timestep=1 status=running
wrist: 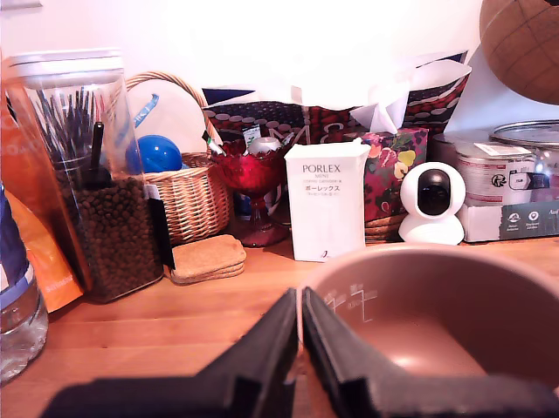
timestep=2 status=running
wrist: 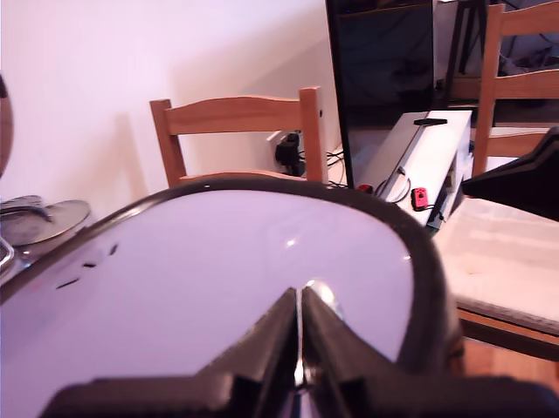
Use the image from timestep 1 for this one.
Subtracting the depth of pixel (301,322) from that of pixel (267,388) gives -3.5 centimeters.
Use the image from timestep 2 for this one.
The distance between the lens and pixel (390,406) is 5.2 centimeters.
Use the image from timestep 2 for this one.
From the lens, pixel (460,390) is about 5.4 centimeters away.
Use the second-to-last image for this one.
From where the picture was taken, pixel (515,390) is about 5.4 centimeters away.
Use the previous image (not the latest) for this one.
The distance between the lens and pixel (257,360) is 8.6 centimeters.
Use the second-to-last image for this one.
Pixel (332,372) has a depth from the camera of 8.0 centimeters.
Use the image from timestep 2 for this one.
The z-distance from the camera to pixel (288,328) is 10.3 centimeters.
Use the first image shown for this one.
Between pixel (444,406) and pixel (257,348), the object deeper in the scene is pixel (257,348).
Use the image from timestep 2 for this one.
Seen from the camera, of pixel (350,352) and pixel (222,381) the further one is pixel (350,352).
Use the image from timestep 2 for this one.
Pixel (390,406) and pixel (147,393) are 3.3 centimeters apart.
